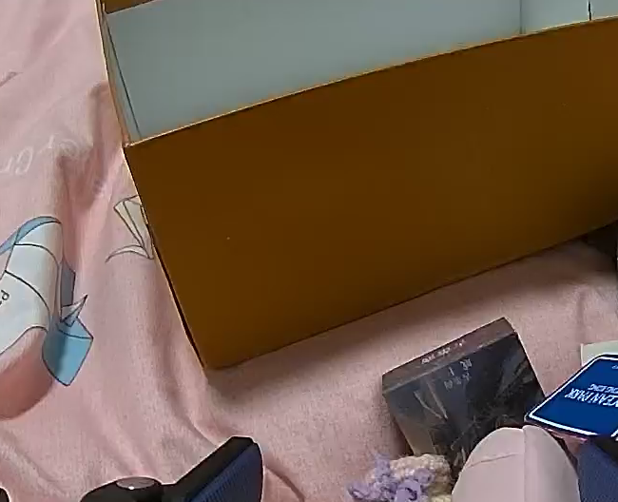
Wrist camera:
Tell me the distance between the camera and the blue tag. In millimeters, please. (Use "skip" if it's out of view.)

around 196 mm

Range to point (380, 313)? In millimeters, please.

around 325 mm

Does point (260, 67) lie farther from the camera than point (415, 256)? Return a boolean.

true

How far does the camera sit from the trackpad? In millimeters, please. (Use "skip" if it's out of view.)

skip

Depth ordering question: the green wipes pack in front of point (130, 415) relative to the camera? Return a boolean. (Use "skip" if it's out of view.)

skip

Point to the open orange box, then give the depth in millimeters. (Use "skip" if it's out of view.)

(421, 151), 276 mm

